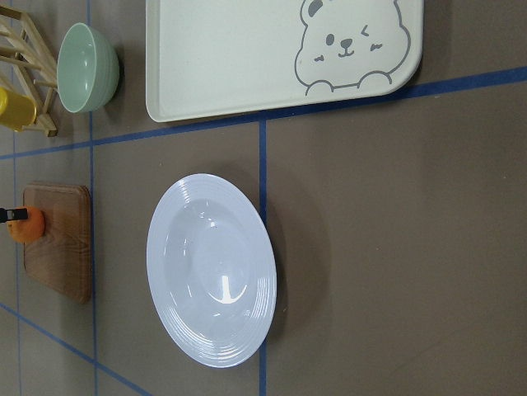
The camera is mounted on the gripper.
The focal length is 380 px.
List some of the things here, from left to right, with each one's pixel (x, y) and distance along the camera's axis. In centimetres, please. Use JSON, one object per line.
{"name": "yellow cup", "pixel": [17, 110], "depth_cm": 73.1}
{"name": "orange fruit", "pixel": [30, 229], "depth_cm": 77.2}
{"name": "wooden rack", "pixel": [34, 65], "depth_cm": 72.9}
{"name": "brown wooden board", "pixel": [61, 260], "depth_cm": 74.1}
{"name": "green bowl", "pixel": [88, 71], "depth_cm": 64.0}
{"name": "white bear tray", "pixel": [205, 58], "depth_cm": 47.6}
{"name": "white plate", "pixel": [211, 261], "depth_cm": 47.2}

